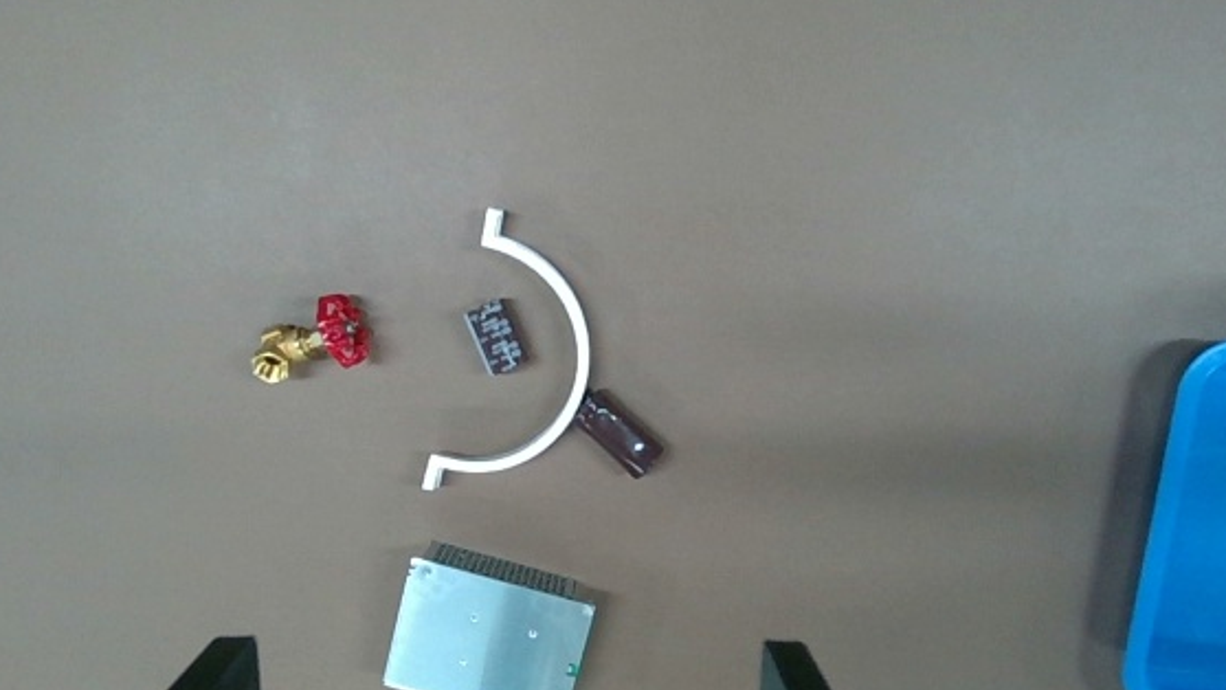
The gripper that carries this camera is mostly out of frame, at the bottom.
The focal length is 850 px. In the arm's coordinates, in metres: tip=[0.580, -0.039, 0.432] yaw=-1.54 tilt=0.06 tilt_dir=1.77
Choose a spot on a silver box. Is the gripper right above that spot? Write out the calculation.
Silver box: pixel (491, 629)
Going straight down, the gripper lands at: (582, 396)
Gap right in the picture ≈ -0.065 m
Gap up in the picture ≈ -0.159 m
Picture right, in the arm's axes = (cos(yaw), sin(yaw)) = (cos(-1.54), sin(-1.54)) = (0.031, -1.000)
Picture up, in the arm's axes = (-sin(yaw), cos(yaw)) = (1.000, 0.031)
Move = gap right × picture right + gap up × picture up = -0.065 × (0.031, -1.000) + (-0.159) × (1.000, 0.031) = (-0.161, 0.060) m
Target = tip + move = (0.580, -0.039) + (-0.161, 0.060) = (0.419, 0.021) m
Distance to move = √((-0.161)² + 0.060²) = 0.172 m
Lined up (within 0.02 m)? 0.172 ≥ 0.02, so no
